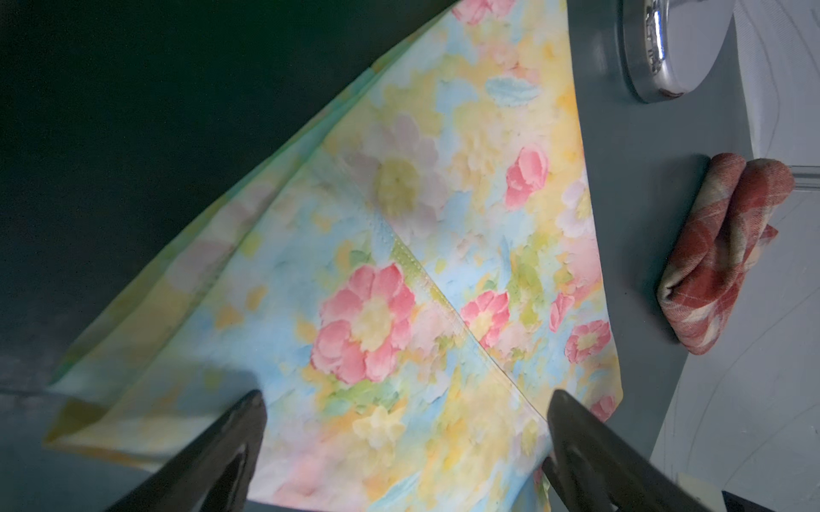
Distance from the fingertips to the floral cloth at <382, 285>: 0.044 m.
